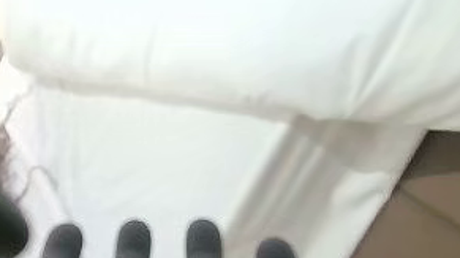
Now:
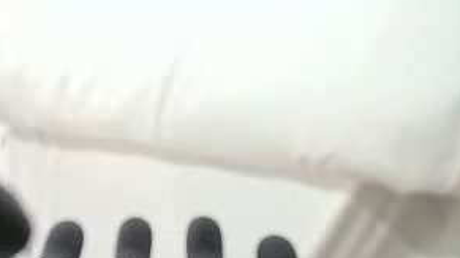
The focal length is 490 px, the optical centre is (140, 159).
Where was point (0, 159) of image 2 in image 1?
[28, 107]
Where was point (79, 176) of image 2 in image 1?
[93, 119]
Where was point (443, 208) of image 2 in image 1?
[372, 131]
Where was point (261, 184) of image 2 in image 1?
[226, 119]
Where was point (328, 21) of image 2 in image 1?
out of view
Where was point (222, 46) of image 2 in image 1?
[190, 5]
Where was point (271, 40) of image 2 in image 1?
out of view
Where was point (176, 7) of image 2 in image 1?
out of view
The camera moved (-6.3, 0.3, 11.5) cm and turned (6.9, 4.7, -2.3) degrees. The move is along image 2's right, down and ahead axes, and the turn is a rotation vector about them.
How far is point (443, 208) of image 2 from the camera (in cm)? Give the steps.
In image 1: (372, 131)
Lens distortion: too large to triangulate
Depth by eye ≈ 43.7 cm
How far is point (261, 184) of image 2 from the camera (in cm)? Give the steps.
In image 1: (226, 119)
Lens distortion: small
With the camera's turn undone = (226, 119) rotated by (-6.9, -4.7, 2.3) degrees = (185, 181)
Parallax in x = 185 - 261 = -76 px
Pixels from centre = 185 - 140 = 45 px
Depth = (focal length · move right - pixels from centre · move ahead) / parallax = (490 · (-6.3) - 45 · 11.5) / (-76) = (-3087 - 517.5) / (-76) = -3604.5 / (-76) = 47.4 cm
